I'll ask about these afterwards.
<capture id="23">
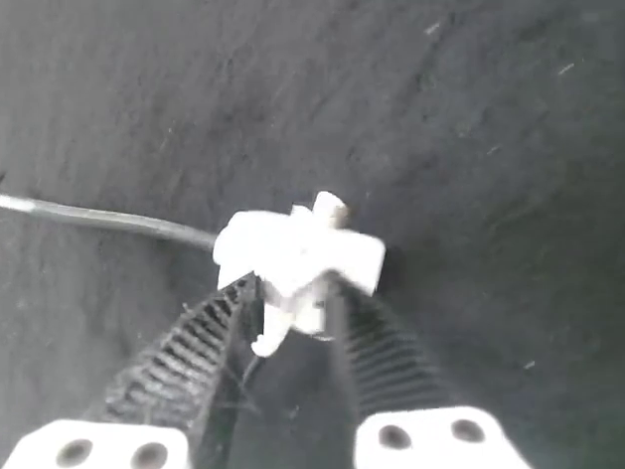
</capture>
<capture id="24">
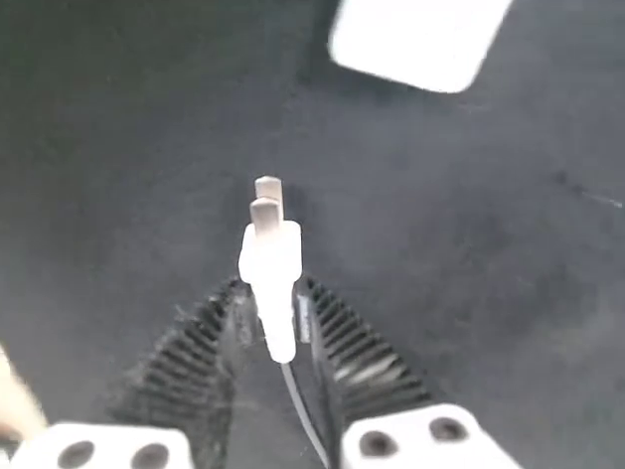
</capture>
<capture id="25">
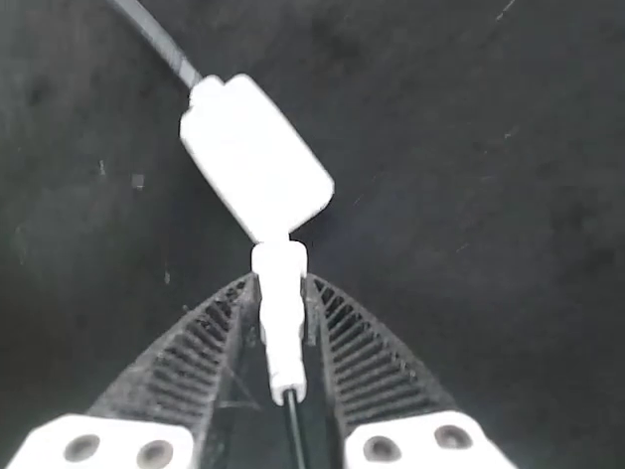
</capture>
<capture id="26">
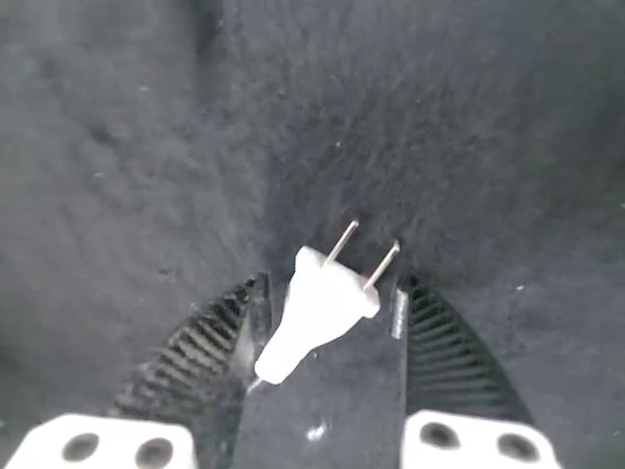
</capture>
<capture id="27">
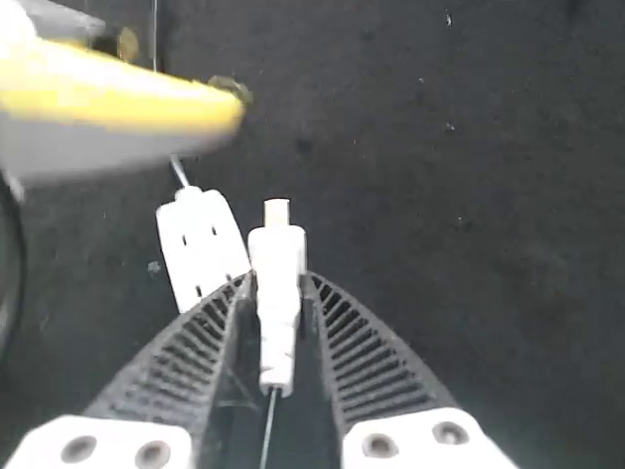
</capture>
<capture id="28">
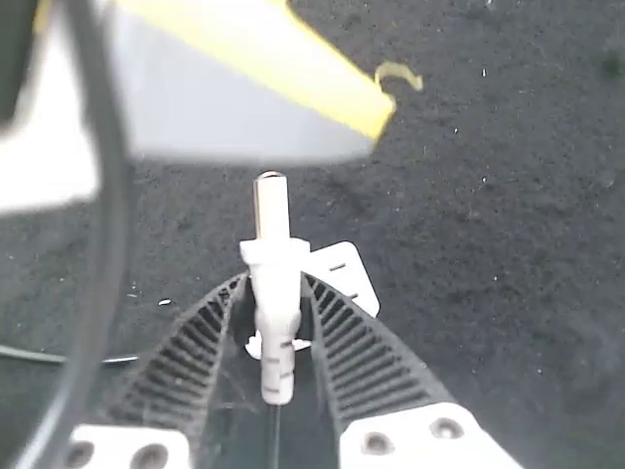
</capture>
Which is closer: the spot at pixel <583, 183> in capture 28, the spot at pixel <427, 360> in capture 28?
the spot at pixel <427, 360> in capture 28

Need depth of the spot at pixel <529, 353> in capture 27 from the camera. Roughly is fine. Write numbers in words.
eighteen centimetres

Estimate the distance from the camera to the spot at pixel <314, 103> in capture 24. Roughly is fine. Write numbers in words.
twelve centimetres

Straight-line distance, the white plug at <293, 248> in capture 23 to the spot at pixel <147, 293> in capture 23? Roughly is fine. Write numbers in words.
nine centimetres

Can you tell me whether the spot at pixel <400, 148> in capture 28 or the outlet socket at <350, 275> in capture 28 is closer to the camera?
the outlet socket at <350, 275> in capture 28

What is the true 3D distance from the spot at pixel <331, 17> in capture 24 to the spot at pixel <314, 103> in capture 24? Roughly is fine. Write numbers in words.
two centimetres

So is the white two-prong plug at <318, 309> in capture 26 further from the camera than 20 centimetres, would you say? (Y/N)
N

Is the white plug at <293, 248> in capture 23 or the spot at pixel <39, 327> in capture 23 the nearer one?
the white plug at <293, 248> in capture 23

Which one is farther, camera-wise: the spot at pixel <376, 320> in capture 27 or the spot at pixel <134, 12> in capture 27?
the spot at pixel <134, 12> in capture 27

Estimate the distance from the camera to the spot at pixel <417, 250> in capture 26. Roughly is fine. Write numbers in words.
twelve centimetres

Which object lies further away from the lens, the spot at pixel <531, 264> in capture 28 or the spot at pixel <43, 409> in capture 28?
the spot at pixel <531, 264> in capture 28

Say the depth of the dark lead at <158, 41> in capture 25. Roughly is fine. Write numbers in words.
sixteen centimetres

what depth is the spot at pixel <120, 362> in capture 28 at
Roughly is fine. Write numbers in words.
seventeen centimetres

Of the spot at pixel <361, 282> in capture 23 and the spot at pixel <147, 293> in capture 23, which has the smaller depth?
the spot at pixel <361, 282> in capture 23

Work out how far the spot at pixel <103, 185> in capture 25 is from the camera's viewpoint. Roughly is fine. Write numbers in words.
sixteen centimetres

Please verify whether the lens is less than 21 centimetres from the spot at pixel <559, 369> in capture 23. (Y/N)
Y

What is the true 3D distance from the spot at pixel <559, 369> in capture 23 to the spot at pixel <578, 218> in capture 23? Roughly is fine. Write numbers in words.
four centimetres

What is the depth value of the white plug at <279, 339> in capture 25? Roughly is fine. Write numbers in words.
twelve centimetres

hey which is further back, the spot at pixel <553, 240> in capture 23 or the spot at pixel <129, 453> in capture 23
the spot at pixel <553, 240> in capture 23

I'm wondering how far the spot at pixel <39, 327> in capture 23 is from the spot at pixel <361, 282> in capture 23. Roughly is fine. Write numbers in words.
eighteen centimetres

